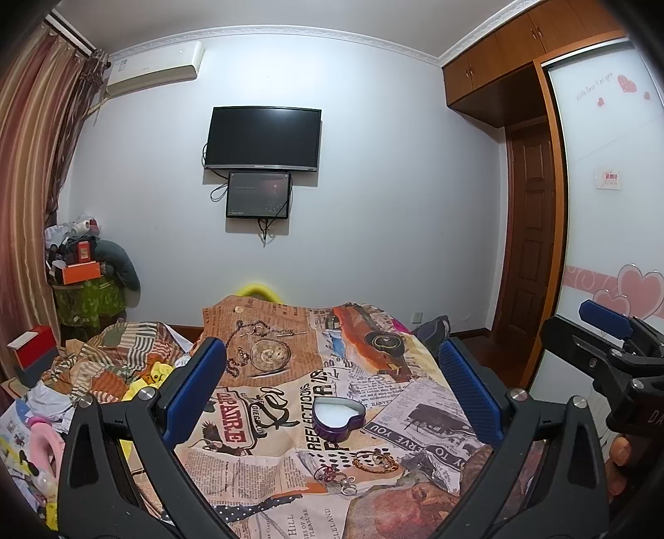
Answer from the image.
If I'm looking through this camera, how far away is the spot at pixel x=472, y=160?
a: 3.2 ft
b: 10.8 ft
c: 5.9 ft
d: 19.9 ft
c
How far would I have to move to get from the spot at pixel x=472, y=160 to the spot at pixel x=346, y=231 in a straight line?
a: 2.1 ft
b: 4.2 ft
b
is the spot at pixel x=395, y=475 behind the spot at pixel x=346, y=231 depth-wise
a: Yes
b: No
b
Now determine: the spot at pixel x=338, y=185 or the spot at pixel x=460, y=259, which is farther from the camera?
a: the spot at pixel x=338, y=185
b: the spot at pixel x=460, y=259
b
